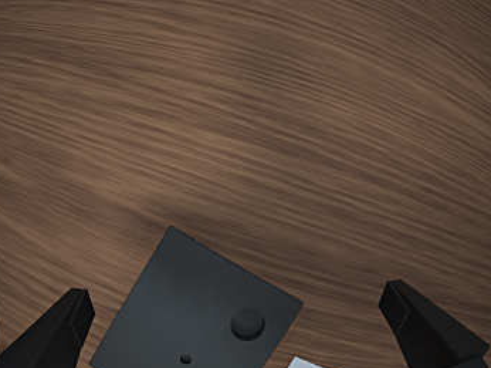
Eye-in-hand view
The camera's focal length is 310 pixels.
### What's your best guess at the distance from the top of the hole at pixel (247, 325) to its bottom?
around 1.1 centimeters

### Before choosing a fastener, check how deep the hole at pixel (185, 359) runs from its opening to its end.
around 0.6 centimeters

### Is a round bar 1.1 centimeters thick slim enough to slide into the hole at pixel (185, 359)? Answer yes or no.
no

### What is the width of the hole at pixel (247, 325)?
around 2.0 centimeters

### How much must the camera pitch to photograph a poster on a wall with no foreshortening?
around 79 deg

